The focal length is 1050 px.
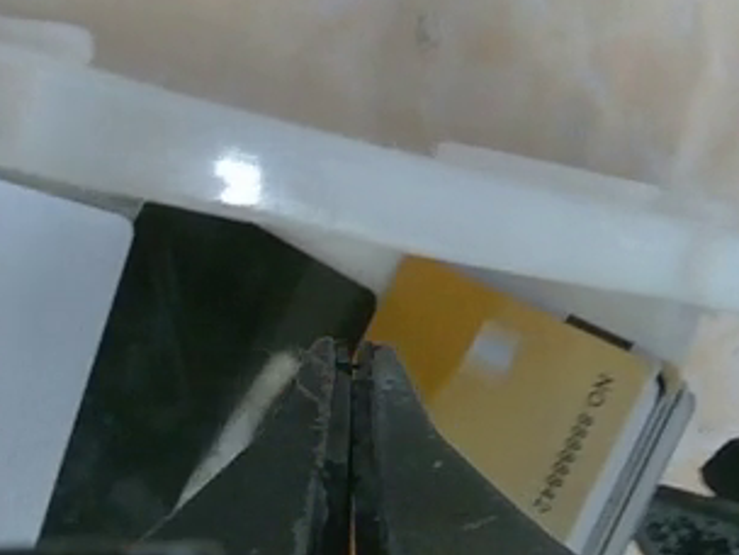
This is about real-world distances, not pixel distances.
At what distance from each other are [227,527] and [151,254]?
0.083 meters

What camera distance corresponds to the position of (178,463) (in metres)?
0.174

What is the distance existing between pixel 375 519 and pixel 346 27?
121mm

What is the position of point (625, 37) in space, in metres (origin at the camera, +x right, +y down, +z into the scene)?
(0.054, -0.051, 0.222)

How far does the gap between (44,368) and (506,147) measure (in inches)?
4.20

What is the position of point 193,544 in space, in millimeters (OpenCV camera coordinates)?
(-14, 21, 82)

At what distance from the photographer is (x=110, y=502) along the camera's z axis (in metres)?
0.167

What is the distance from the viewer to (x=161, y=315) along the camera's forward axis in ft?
0.548

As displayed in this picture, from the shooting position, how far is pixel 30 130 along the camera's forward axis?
136 millimetres

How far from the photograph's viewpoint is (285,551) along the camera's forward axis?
0.267 ft

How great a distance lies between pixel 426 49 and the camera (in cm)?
19.9

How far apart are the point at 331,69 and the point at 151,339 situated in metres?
0.060

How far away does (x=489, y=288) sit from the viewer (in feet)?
0.586

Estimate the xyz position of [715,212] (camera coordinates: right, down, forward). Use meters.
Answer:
(0.081, -0.015, 0.247)

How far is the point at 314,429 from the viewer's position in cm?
11.3

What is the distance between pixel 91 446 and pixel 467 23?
105mm

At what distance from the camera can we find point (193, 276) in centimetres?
16.9
